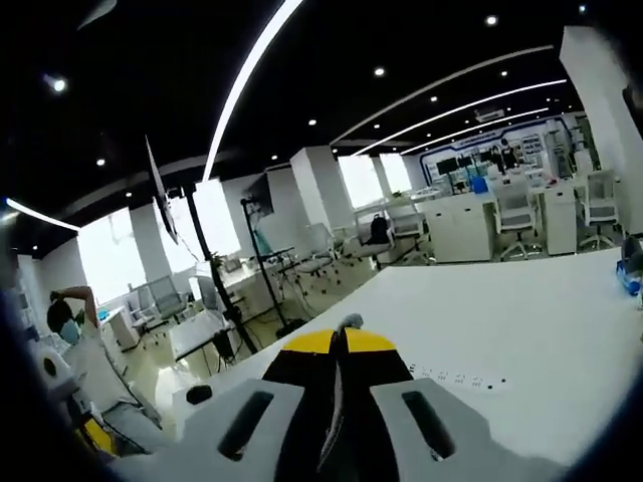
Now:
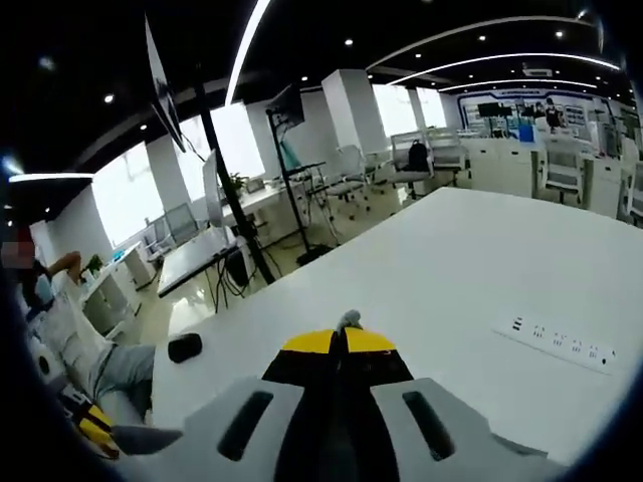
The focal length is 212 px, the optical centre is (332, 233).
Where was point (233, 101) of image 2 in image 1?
[210, 178]
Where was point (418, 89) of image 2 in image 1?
[381, 156]
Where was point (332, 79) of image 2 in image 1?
[299, 157]
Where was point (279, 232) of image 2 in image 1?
[257, 308]
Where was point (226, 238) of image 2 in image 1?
[222, 322]
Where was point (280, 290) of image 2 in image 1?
[263, 357]
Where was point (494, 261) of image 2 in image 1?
[406, 328]
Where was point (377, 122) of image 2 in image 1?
[343, 194]
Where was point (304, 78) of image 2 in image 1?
[274, 157]
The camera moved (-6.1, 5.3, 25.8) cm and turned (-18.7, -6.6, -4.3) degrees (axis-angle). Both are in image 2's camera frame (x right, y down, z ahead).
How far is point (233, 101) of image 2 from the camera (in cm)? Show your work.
Match in image 1: (210, 178)
Lens distortion: too large to triangulate
Depth ≈ 355.7 cm
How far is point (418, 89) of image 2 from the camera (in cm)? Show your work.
Match in image 1: (381, 156)
Lens distortion: too large to triangulate
Depth ≈ 481.1 cm
